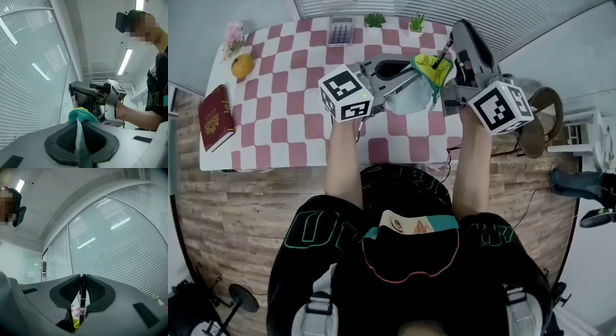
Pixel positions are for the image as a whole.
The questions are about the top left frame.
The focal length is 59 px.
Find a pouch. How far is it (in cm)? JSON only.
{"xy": [82, 116], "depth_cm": 8.2}
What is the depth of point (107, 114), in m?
0.127
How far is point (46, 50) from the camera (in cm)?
55.7
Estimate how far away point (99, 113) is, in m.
0.145
